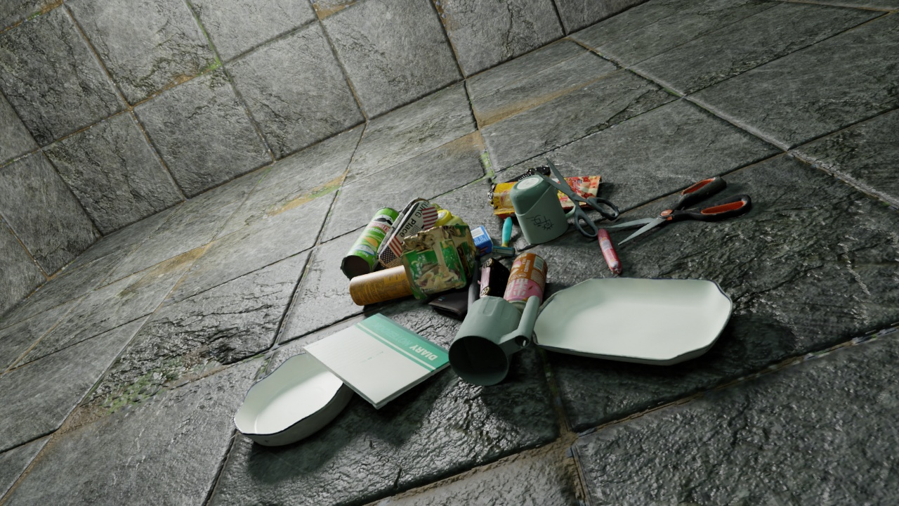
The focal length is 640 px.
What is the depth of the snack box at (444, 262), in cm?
116.0
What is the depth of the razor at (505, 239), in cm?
123.2
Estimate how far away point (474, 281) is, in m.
1.04
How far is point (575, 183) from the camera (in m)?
1.26
